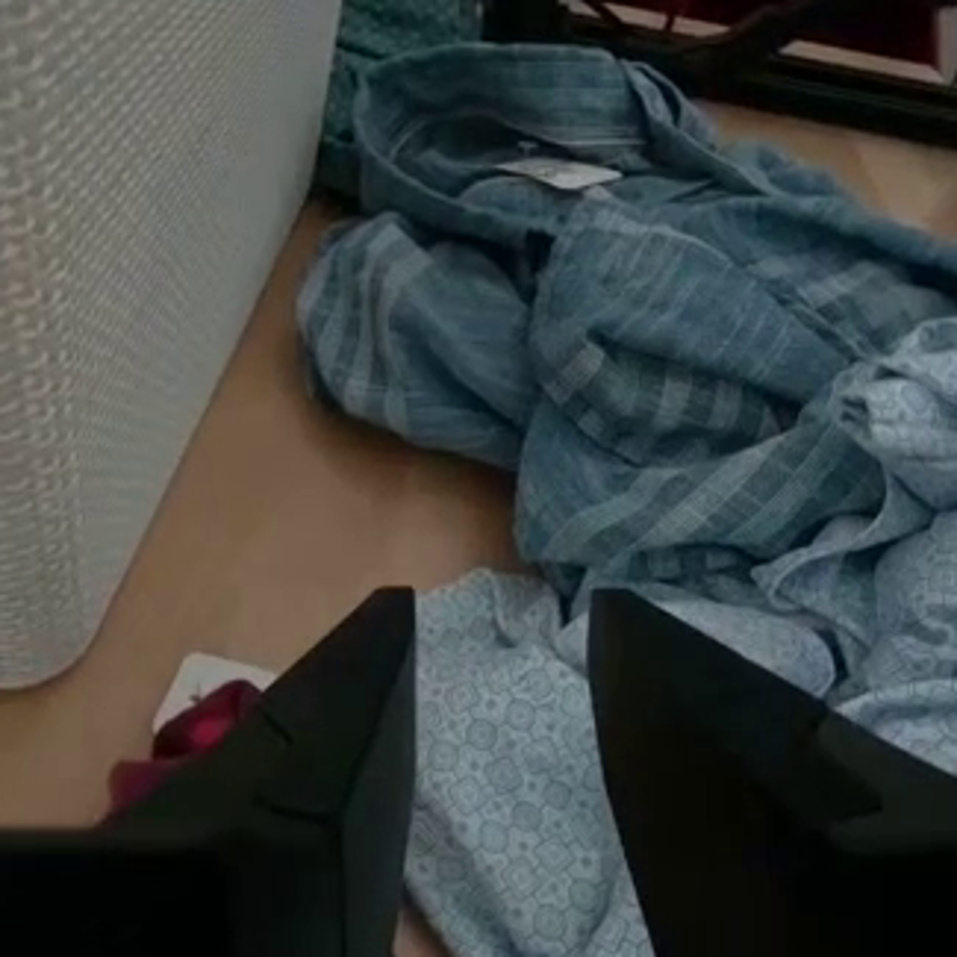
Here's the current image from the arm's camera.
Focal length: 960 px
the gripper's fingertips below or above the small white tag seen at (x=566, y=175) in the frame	below
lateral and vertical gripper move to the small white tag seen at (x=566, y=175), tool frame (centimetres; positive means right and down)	[+5.0, -3.6]
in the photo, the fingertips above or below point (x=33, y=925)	above
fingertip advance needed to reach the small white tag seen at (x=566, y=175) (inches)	12.5
